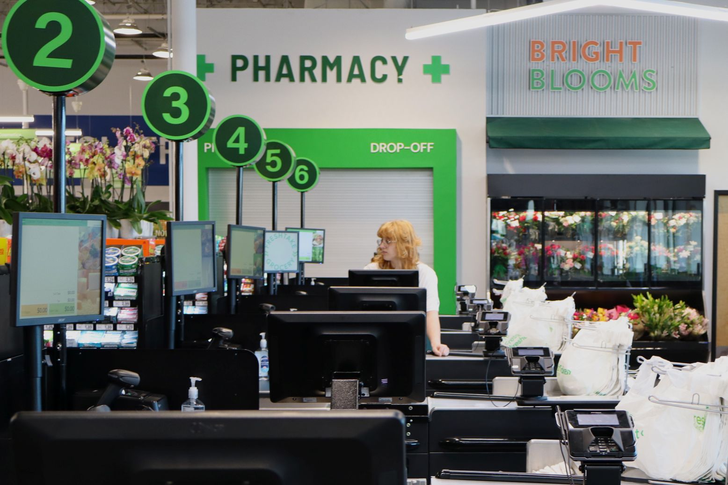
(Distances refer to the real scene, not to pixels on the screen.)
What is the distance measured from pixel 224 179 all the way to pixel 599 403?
7981 millimetres

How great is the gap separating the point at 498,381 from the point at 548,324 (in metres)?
0.82

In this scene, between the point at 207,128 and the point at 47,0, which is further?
the point at 207,128

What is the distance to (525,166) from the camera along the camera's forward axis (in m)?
10.9

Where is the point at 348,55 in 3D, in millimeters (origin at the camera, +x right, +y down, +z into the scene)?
(-209, -2494, 10789)

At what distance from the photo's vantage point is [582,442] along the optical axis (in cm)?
204

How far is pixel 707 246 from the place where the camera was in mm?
10695

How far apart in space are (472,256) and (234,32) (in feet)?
14.3

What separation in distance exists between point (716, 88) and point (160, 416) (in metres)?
11.4

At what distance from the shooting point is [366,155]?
420 inches

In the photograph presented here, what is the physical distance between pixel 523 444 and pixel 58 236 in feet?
7.29

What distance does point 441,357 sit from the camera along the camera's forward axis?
4863mm

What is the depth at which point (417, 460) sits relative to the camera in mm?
3557

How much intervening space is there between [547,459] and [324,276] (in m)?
8.18

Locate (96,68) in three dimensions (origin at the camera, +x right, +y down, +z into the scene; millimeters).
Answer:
(-824, -537, 2484)

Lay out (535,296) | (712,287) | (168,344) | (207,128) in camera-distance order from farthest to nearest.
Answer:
(712,287) > (535,296) > (207,128) > (168,344)

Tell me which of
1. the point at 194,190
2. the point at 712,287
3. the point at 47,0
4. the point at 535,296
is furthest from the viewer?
the point at 712,287

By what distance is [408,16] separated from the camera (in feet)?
35.3

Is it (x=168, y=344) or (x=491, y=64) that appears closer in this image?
(x=168, y=344)

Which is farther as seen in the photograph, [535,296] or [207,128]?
[535,296]

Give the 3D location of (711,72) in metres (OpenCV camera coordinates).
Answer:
(4.72, -2.31, 10.95)

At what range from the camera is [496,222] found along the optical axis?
10234 mm

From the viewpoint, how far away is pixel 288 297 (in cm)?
494
